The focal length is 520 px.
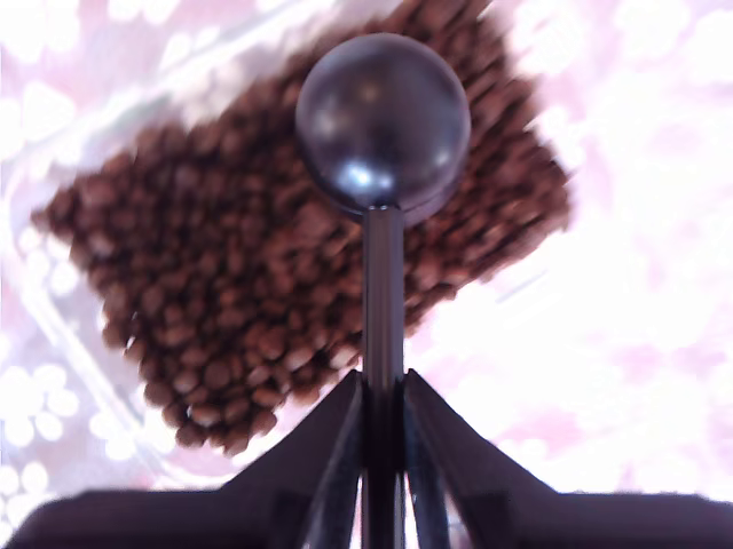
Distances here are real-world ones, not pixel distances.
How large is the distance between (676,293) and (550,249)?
2.77 inches

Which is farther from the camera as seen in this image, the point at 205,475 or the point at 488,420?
the point at 488,420

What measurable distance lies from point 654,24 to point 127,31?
0.731 ft

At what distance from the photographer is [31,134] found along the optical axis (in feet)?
0.640

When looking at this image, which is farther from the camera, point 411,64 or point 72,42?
point 72,42

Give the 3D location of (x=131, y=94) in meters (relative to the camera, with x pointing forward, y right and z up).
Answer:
(0.199, -0.093, 0.070)

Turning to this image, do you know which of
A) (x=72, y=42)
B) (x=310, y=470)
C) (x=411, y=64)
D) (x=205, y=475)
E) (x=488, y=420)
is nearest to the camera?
(x=310, y=470)

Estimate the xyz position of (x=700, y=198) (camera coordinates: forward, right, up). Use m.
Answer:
(0.249, 0.156, 0.038)

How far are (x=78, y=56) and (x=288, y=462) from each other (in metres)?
0.184

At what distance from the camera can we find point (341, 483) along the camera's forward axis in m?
0.097

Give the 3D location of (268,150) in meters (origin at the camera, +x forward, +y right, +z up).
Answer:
(0.174, -0.035, 0.043)

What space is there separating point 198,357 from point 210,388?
0.037 ft

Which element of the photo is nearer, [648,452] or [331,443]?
[331,443]

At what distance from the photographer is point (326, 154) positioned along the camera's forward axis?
125 mm

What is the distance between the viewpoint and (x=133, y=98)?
200 mm

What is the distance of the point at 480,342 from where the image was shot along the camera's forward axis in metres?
0.240

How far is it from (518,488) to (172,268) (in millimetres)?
136

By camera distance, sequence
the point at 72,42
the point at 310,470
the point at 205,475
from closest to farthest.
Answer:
the point at 310,470 → the point at 72,42 → the point at 205,475

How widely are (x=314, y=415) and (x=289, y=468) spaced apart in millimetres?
19

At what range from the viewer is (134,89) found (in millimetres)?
199

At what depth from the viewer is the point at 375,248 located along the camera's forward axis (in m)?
0.128

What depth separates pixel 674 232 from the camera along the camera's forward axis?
0.249 m

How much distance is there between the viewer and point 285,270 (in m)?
0.181
